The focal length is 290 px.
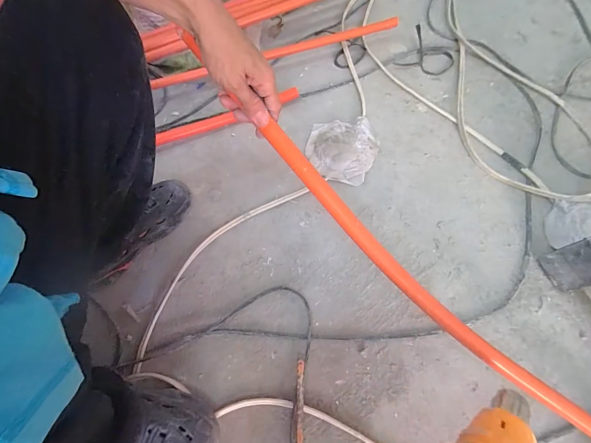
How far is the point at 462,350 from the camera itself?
0.494 metres

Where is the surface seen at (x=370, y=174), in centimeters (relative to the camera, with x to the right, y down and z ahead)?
(16.5, -10.3, 63.7)

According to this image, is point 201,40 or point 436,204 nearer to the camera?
point 201,40

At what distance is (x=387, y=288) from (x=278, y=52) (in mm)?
657

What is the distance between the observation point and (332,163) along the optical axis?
63.9 centimetres

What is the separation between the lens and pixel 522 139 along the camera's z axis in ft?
2.134

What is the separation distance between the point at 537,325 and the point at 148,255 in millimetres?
745

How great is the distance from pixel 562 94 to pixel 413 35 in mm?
398

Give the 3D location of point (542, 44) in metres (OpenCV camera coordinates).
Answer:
(0.677, -0.485, 0.796)

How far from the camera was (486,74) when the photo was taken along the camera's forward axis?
2.425ft

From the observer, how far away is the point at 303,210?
61.7 cm

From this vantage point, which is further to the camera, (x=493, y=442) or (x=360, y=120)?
(x=360, y=120)

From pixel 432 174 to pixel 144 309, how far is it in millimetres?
649

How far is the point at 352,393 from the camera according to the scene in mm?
482

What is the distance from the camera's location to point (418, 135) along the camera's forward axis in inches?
26.70

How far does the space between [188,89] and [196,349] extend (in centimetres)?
65.6

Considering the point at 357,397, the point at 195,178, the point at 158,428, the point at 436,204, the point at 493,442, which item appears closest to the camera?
the point at 493,442

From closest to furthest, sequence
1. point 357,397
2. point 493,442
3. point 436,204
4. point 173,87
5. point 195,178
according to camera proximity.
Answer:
point 493,442 < point 357,397 < point 436,204 < point 195,178 < point 173,87

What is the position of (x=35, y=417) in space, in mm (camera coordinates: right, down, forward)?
(-147, 111, 164)

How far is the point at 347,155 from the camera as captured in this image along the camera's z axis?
63.3cm

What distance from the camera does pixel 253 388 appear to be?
492mm

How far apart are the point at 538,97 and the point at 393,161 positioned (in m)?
0.415

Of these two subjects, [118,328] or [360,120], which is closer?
[118,328]
